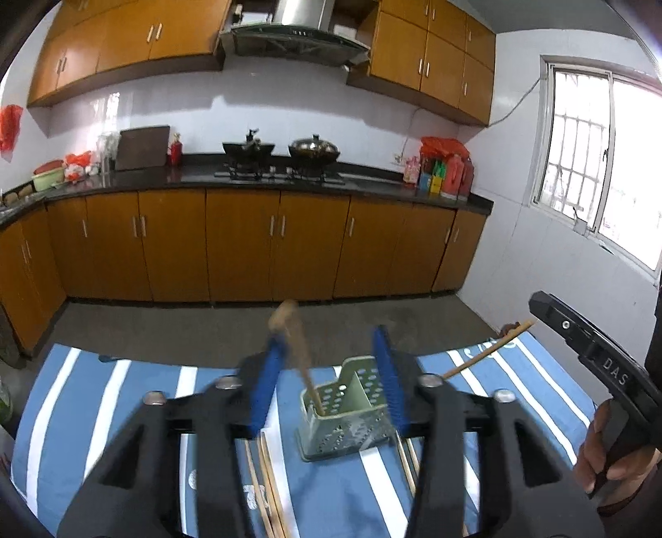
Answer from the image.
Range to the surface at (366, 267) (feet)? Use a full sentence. Looking through the camera, the surface at (366, 267) is about 5.3 ft away.
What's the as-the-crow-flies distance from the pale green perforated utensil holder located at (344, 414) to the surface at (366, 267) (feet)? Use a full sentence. Taking depth into account, the pale green perforated utensil holder located at (344, 414) and the surface at (366, 267) are 4.7 ft apart.
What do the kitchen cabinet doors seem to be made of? The cabinet doors seem to be made of wood.
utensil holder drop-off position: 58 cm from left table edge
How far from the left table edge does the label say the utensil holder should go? The label says it should go 58 cm from the left table edge.
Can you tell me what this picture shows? It shows a kitchen seen through a wide-angle lens, with black gripper jaws in front of a table that holds a perforated utensil holder and several thin sticks on a striped cloth.
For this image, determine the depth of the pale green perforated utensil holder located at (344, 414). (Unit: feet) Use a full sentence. Measured from the camera, the pale green perforated utensil holder located at (344, 414) is 0.7 ft away.
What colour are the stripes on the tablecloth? The tablecloth has blue and white stripes.
